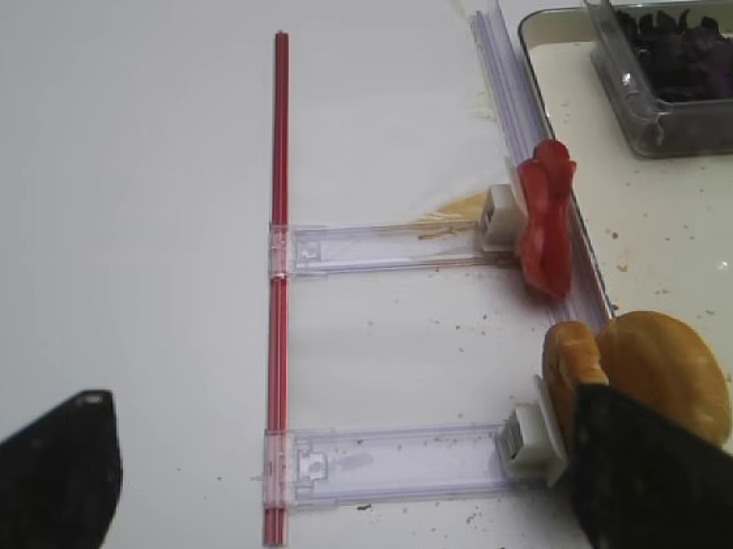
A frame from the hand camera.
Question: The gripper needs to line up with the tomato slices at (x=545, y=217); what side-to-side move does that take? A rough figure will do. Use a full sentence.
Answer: For the fingers to line up with the tomato slices at (x=545, y=217), the hand should shift 4 in right.

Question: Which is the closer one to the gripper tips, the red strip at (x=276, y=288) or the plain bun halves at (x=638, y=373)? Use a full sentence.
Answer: In the comparison of the red strip at (x=276, y=288) and the plain bun halves at (x=638, y=373), the gripper's nearest is the plain bun halves.

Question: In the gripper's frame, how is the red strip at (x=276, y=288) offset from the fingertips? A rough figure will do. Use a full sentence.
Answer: The gripper should go 2 in left, 3 in down and 10 in forward.

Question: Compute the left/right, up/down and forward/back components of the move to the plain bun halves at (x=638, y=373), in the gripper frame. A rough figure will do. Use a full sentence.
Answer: The gripper should go 5 in right, 3 in down and 5 in forward.

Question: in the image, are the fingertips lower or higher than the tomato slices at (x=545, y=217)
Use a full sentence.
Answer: In the image, the fingertips appear lower than the tomato slices at (x=545, y=217).

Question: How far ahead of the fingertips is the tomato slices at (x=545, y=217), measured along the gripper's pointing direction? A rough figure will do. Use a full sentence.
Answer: The axial distance from the jaws to the tomato slices at (x=545, y=217) is 9 in.

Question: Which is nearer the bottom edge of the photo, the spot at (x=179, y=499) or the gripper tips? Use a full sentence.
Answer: The spot at (x=179, y=499) is nearer the bottom of the photo than the gripper tips.

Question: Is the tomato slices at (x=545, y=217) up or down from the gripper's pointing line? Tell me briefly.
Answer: It's down in the gripper's frame.

